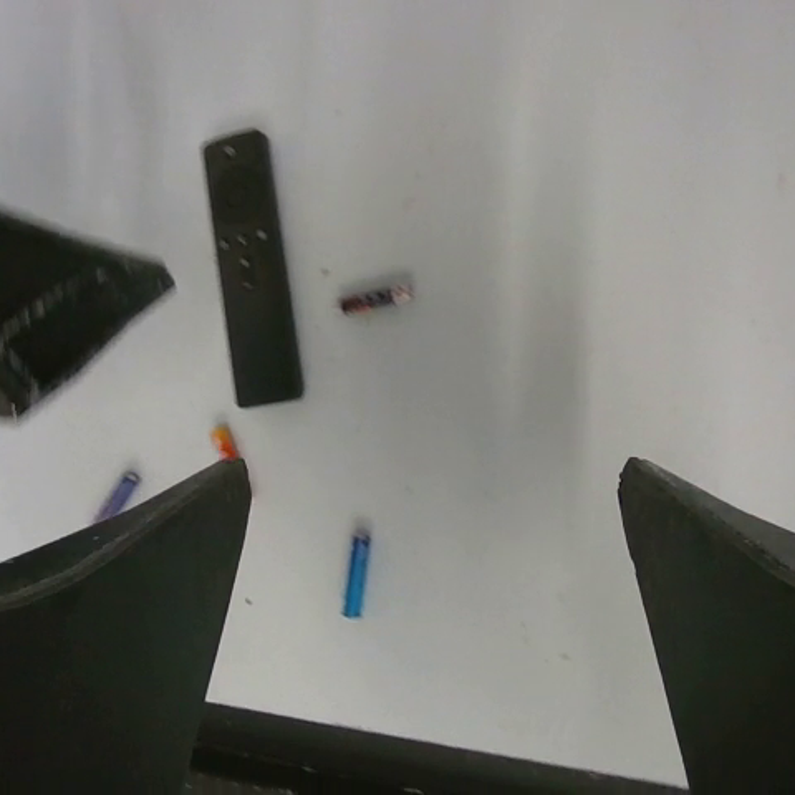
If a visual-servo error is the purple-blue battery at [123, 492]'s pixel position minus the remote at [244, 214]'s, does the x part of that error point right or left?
left
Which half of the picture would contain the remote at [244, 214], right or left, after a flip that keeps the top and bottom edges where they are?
right
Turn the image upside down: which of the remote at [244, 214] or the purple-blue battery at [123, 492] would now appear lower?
the remote
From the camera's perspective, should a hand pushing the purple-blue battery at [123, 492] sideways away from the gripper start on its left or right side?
right
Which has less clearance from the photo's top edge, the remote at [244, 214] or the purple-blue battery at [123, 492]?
the remote
